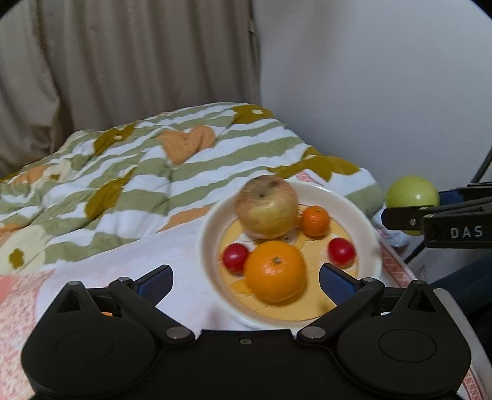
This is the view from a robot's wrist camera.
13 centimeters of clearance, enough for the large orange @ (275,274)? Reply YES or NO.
YES
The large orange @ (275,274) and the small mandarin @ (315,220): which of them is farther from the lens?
The farther one is the small mandarin.
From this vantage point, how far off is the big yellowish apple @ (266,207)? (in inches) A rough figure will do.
I'd say 9 inches.
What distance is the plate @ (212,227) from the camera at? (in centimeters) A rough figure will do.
Approximately 26 centimeters.
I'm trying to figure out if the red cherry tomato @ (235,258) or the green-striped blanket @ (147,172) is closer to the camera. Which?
The red cherry tomato sits closer.
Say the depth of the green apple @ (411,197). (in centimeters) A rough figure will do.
It's 15 centimeters away.
